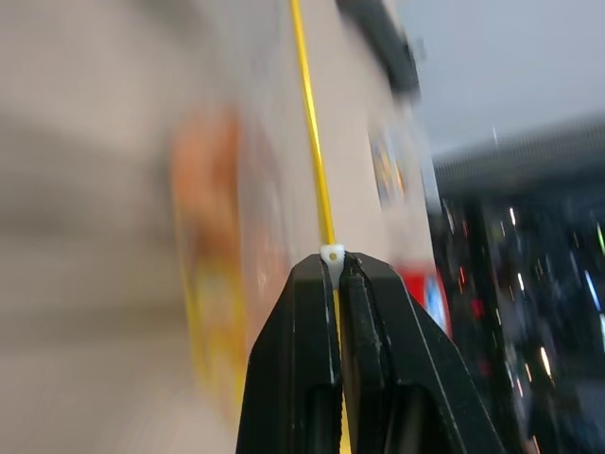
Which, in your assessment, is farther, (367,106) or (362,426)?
(367,106)

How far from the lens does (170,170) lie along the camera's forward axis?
6.79 inches

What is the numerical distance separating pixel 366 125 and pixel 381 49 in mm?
116

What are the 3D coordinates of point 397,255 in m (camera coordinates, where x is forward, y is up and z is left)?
(0.443, -0.033, -0.116)

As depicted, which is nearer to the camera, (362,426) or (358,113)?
(362,426)

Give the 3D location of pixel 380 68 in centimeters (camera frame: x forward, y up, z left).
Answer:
(51.4, 22.2, -11.2)

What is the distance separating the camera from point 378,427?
0.200 feet

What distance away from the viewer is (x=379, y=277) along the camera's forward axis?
77 mm

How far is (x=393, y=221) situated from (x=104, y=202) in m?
0.357

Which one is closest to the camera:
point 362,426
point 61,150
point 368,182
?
point 362,426

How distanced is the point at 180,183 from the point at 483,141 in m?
0.821

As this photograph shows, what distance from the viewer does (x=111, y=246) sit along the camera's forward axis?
0.143 m

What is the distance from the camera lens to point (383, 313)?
0.220 feet

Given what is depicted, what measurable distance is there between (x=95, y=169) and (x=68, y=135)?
0.049ft

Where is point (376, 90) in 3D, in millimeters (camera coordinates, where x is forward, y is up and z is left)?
(478, 178, -99)

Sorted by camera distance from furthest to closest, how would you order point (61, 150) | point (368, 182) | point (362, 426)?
point (368, 182) > point (61, 150) > point (362, 426)

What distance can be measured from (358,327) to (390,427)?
0.017 metres

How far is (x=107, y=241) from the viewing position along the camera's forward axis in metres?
0.142

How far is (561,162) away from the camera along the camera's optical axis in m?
0.890

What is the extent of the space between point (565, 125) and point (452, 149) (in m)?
0.244

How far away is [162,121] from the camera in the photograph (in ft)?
0.569

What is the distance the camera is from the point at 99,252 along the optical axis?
13.9 cm
